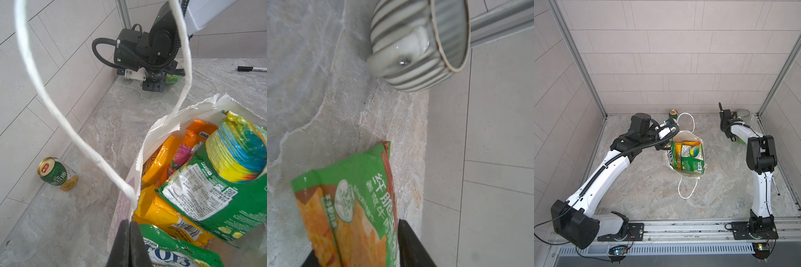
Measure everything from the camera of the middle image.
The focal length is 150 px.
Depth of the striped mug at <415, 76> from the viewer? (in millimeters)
155 millimeters
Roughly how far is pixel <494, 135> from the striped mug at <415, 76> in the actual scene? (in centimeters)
21 centimeters
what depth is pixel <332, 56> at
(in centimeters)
14 centimeters
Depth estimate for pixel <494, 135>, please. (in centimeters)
30 centimeters
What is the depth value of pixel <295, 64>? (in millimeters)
108 millimeters
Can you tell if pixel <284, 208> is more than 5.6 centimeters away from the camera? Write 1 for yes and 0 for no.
1
